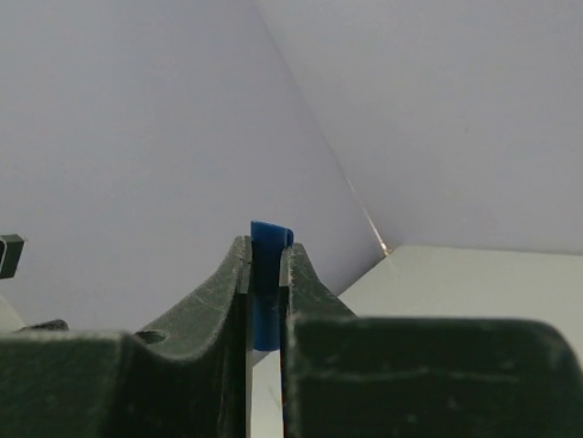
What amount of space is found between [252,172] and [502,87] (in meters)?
0.443

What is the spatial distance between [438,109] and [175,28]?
457 mm

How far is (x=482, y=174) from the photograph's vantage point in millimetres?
686

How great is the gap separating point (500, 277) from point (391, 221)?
0.277 m

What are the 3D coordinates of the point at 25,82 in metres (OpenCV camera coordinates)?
(-0.391, -0.200, 0.675)

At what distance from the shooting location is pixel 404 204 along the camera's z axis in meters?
0.862

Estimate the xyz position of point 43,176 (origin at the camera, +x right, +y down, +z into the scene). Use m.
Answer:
(-0.368, -0.064, 0.690)

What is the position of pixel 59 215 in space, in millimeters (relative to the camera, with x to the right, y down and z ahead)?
(-349, -6, 702)

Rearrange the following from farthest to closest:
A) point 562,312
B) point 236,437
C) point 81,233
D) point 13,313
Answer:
1. point 81,233
2. point 562,312
3. point 13,313
4. point 236,437

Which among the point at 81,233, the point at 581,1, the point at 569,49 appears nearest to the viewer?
the point at 581,1

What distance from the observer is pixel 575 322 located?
1.732 ft

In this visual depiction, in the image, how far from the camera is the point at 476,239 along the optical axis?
0.770 metres

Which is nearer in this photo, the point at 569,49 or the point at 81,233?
the point at 569,49

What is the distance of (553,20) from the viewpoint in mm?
490

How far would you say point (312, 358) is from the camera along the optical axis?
0.039 m

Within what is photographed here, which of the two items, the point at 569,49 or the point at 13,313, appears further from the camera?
the point at 569,49

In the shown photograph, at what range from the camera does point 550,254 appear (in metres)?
0.666

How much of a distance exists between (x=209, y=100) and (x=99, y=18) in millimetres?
214

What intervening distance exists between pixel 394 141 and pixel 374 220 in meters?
0.219

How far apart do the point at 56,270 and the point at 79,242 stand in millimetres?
50

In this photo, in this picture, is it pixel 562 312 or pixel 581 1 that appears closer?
pixel 581 1

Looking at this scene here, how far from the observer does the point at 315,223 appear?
92.0cm

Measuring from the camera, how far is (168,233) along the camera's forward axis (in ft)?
2.564
